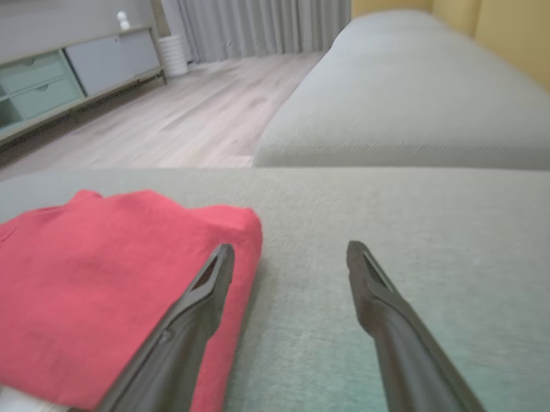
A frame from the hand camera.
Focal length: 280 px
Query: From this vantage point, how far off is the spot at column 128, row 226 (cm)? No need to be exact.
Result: 16
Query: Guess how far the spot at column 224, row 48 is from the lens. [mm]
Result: 3529
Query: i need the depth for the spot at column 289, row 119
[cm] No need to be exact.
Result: 54
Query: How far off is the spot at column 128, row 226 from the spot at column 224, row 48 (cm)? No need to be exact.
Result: 390
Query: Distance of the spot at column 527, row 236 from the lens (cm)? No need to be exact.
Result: 19
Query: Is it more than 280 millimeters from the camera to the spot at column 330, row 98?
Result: Yes
